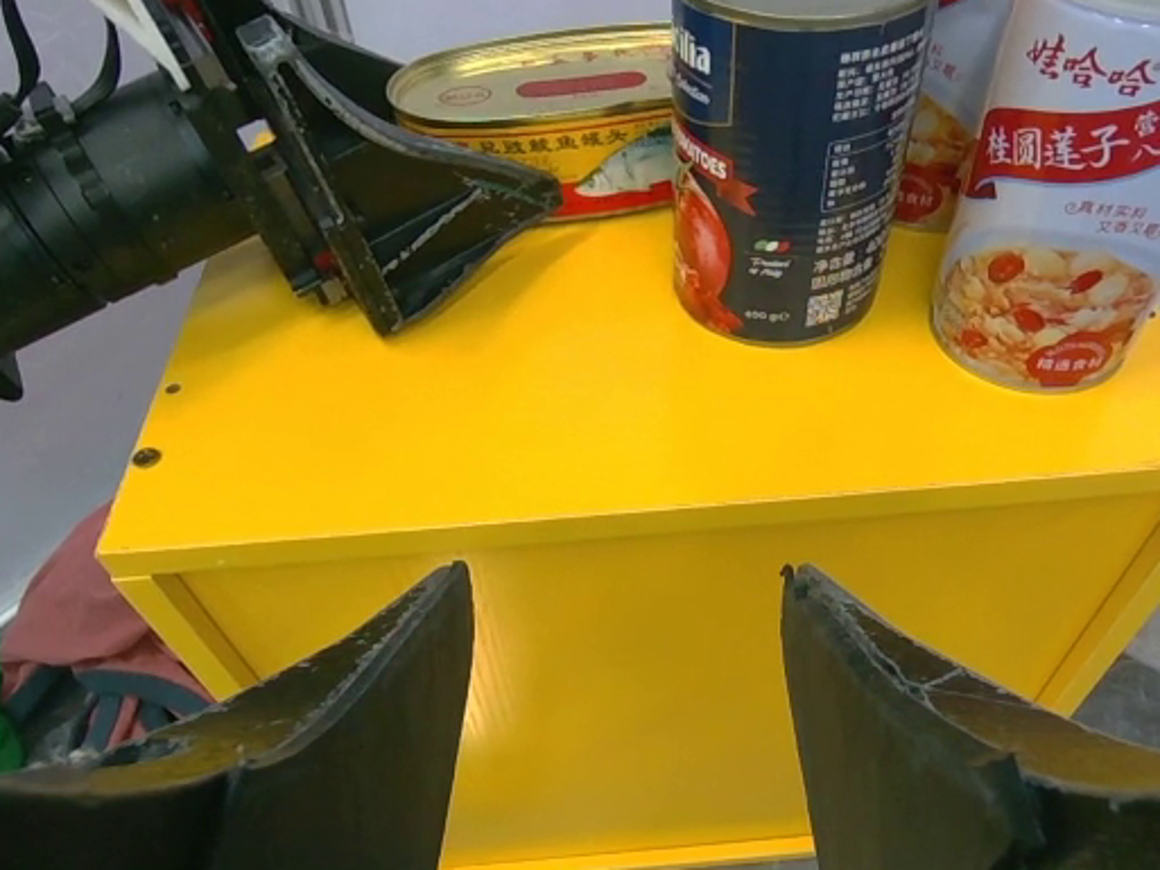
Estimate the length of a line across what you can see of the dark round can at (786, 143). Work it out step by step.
Physical span ≈ 6.6 cm
Edges: (677, 143), (905, 143)
Apparent span = 905 - 677 = 228 px
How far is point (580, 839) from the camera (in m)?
0.491
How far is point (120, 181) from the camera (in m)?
0.263
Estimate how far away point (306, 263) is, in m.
0.296
